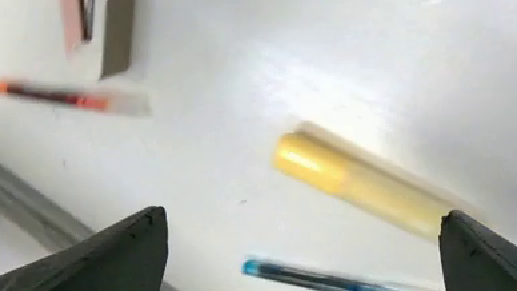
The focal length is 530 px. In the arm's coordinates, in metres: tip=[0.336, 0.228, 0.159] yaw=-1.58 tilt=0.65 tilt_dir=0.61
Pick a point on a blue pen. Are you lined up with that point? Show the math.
Blue pen: at (337, 284)
Where the gripper would land if it went straight down: (424, 104)
Offset right in the picture ≈ -0.047 m
Offset up in the picture ≈ -0.121 m
Picture right, in the arm's axes = (cos(yaw), sin(yaw)) = (cos(-1.58), sin(-1.58)) = (-0.009, -1.000)
Picture up, in the arm's axes = (-sin(yaw), cos(yaw)) = (1.000, -0.009)
Move = offset right × picture right + offset up × picture up = -0.047 × (-0.009, -1.000) + (-0.121) × (1.000, -0.009) = (-0.121, 0.048) m
Goal = tip + move = (0.336, 0.228) + (-0.121, 0.048) = (0.215, 0.276) m
Length of the move = √((-0.121)² + 0.048²) = 0.130 m
Lined up (within 0.02 m)? 0.130 ≥ 0.02, so no
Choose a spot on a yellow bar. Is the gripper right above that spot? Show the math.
Yellow bar: at (364, 182)
Where the gripper would land if it went straight down: (424, 104)
Offset right in the picture ≈ -0.028 m
Offset up in the picture ≈ -0.044 m
Picture right, in the arm's axes = (cos(yaw), sin(yaw)) = (cos(-1.58), sin(-1.58)) = (-0.009, -1.000)
Picture up, in the arm's axes = (-sin(yaw), cos(yaw)) = (1.000, -0.009)
Move = offset right × picture right + offset up × picture up = -0.028 × (-0.009, -1.000) + (-0.044) × (1.000, -0.009) = (-0.044, 0.028) m
Goal = tip + move = (0.336, 0.228) + (-0.044, 0.028) = (0.292, 0.256) m
Length of the move = √((-0.044)² + 0.028²) = 0.052 m
Lined up (within 0.02 m)? 0.052 ≥ 0.02, so no
